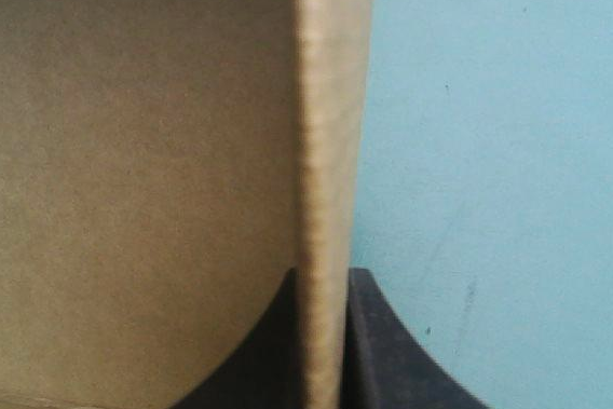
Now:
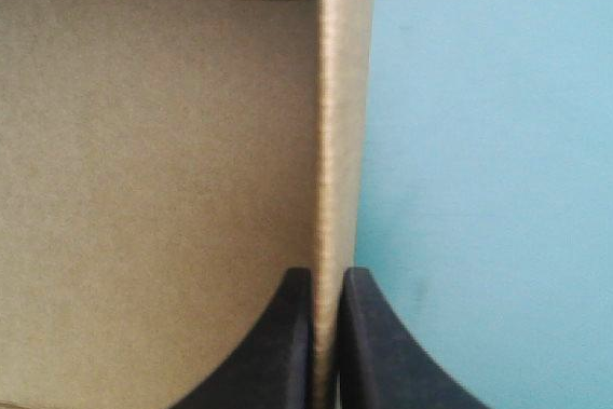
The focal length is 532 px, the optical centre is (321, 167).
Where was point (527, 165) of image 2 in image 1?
[551, 201]
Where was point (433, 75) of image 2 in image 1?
[477, 126]
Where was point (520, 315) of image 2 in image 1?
[546, 323]
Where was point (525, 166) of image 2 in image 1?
[549, 201]
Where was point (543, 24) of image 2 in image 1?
[563, 96]
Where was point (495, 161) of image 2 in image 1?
[526, 195]
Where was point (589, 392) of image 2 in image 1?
[607, 397]
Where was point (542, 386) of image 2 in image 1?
[565, 388]
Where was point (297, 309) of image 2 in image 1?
on the gripper
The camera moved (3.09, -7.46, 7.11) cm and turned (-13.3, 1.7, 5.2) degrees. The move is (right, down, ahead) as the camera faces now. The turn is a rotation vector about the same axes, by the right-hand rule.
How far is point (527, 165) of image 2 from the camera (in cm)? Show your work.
Same point in image 1: (551, 201)
Lens distortion: small
With the camera's turn undone = (551, 201) rotated by (13.3, -1.7, -5.2) degrees = (533, 57)
Disparity in y = 57 − 165 = -108 px
Pixels from centre = 57 − 167 = -110 px
Depth = (focal length × move down − pixels from centre × move ahead) ÷ disparity = (532 × (-7.46) − (-110) × 7.11) ÷ (-108) = (-3968.72 − (-782.1)) ÷ (-108) = -3186.62 ÷ (-108) = 29.5 cm
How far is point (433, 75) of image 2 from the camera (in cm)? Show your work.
Same point in image 1: (477, 126)
Lens distortion: small
With the camera's turn undone = (477, 126) rotated by (13.3, -1.7, -5.2) degrees = (457, -16)
Disparity in y = -16 − 75 = -91 px
Pixels from centre = -16 − 167 = -183 px
Depth = (focal length × move down − pixels from centre × move ahead) ÷ disparity = (532 × (-7.46) − (-183) × 7.11) ÷ (-91) = (-3968.72 − (-1301.13)) ÷ (-91) = -2667.59 ÷ (-91) = 29.3 cm
